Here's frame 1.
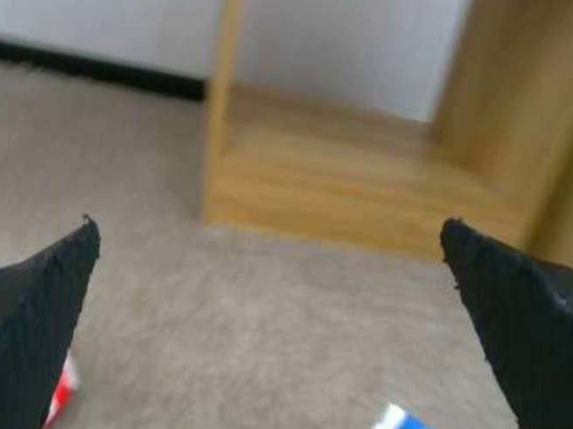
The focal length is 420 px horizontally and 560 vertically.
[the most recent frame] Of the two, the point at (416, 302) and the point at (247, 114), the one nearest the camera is the point at (416, 302).
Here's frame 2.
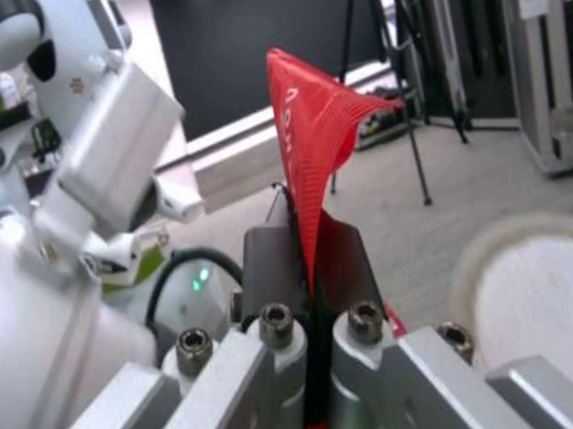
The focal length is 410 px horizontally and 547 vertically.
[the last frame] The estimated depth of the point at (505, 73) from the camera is 1.87 m.
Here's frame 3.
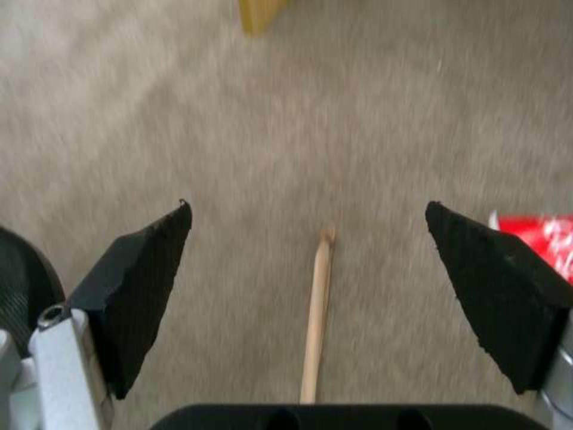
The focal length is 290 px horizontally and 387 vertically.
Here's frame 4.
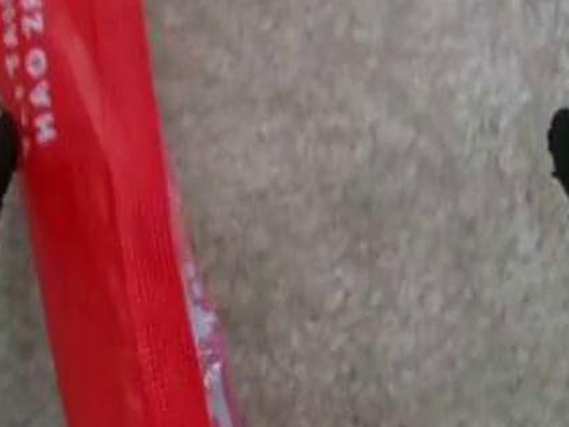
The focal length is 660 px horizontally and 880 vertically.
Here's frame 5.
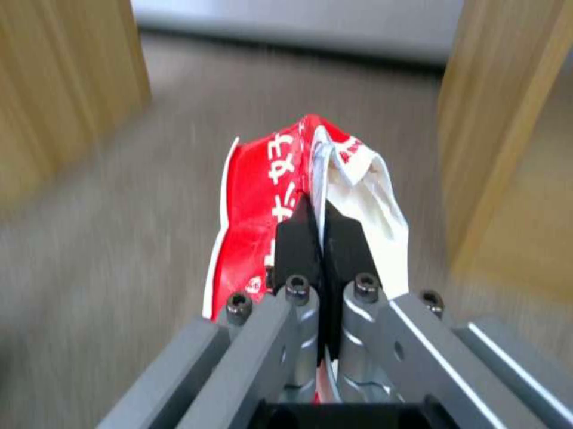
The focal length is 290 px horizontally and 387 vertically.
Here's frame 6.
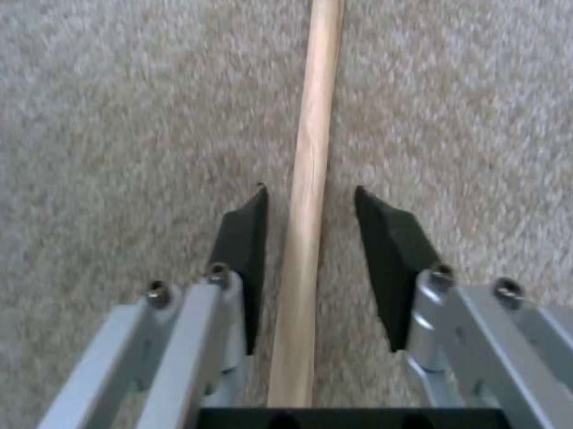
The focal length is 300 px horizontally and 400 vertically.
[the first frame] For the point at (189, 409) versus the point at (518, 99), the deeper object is the point at (518, 99).
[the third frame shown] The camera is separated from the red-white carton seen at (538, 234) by 0.27 m.
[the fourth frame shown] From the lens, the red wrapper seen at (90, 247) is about 0.11 m away.
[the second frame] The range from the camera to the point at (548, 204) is 1.23 m.
